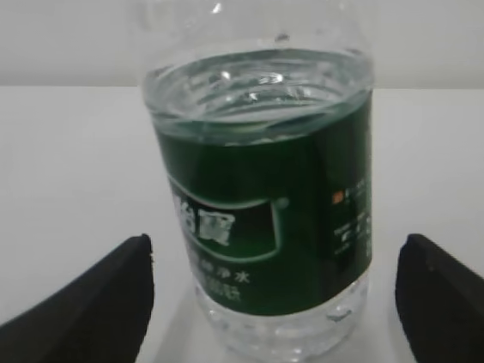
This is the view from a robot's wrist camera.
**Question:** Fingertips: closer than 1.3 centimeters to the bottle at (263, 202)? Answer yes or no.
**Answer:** no

